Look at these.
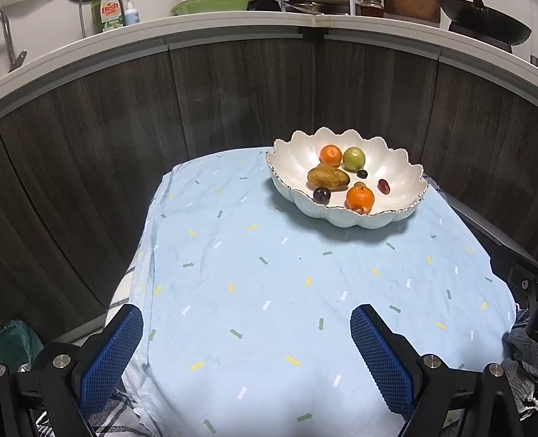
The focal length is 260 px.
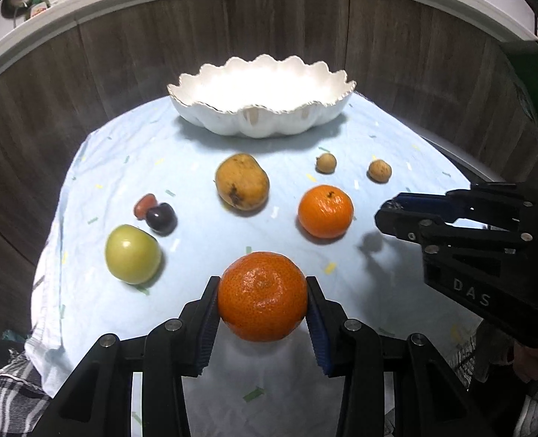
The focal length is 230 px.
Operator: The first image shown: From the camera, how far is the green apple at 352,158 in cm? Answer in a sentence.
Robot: The green apple at 352,158 has a depth from the camera of 49.5 centimetres.
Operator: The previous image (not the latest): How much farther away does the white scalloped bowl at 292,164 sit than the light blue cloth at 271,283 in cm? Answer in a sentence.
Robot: Taking the light blue cloth at 271,283 as the reference, the white scalloped bowl at 292,164 is farther away by 18.3 centimetres.
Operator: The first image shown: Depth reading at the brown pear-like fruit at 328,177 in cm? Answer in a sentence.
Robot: From the lens, the brown pear-like fruit at 328,177 is about 44.3 centimetres away.
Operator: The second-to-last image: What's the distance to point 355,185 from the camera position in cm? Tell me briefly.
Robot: Point 355,185 is at a depth of 41.6 centimetres.
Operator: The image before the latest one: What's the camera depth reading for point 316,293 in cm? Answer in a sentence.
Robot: Seen from the camera, point 316,293 lies at a depth of 31.0 centimetres.
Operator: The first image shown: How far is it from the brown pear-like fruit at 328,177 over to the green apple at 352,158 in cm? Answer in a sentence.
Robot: The segment joining the brown pear-like fruit at 328,177 and the green apple at 352,158 has a length of 9.8 centimetres.
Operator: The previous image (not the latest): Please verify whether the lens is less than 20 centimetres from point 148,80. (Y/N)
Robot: N
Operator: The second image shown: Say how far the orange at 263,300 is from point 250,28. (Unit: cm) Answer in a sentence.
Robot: The real-world distance between the orange at 263,300 and point 250,28 is approximately 73.0 centimetres.
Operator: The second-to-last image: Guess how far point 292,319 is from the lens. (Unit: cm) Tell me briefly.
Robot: Measured from the camera, point 292,319 is 28.2 centimetres away.
